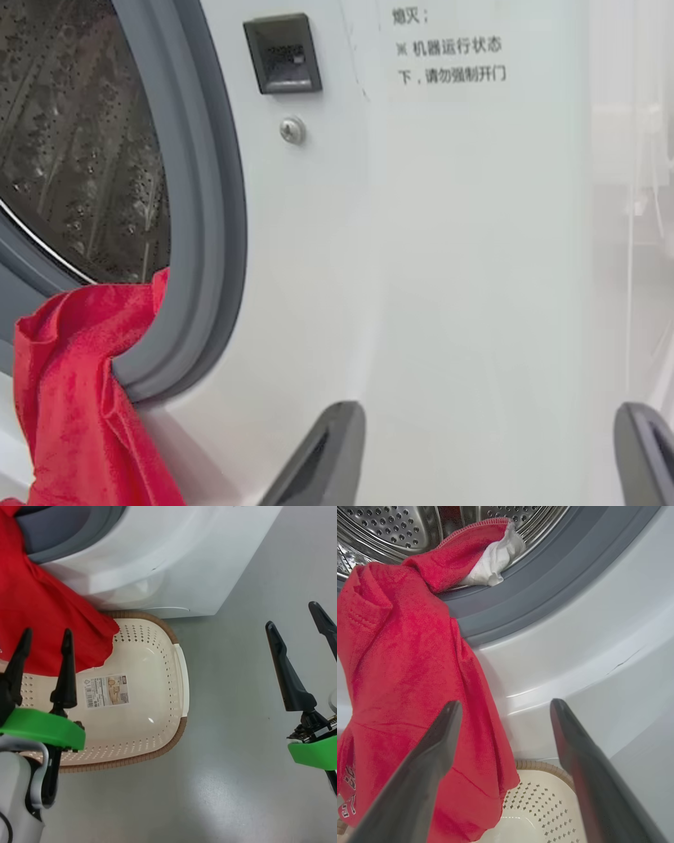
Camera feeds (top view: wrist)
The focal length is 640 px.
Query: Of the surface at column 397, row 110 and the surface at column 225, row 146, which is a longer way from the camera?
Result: the surface at column 225, row 146
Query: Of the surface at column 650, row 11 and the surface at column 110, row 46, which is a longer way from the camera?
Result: the surface at column 110, row 46
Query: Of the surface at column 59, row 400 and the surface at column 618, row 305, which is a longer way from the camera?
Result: the surface at column 59, row 400
